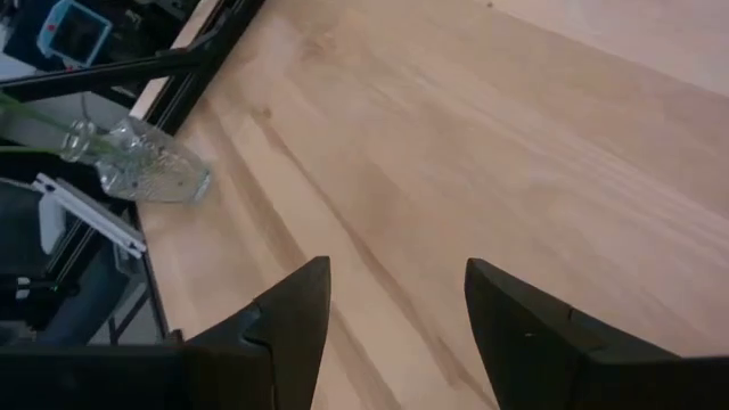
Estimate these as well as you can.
Tell me the gap between the fingertips and the vase. Tell me briefly.
Answer: The distance from the fingertips to the vase is 13.8 inches.
